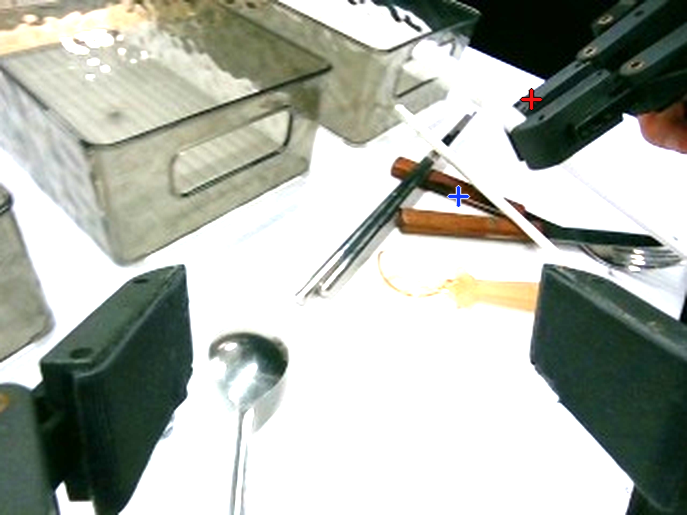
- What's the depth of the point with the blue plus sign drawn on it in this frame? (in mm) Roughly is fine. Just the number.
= 330
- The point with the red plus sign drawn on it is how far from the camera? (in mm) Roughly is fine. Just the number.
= 197
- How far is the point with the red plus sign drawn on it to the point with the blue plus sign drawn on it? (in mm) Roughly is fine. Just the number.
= 136
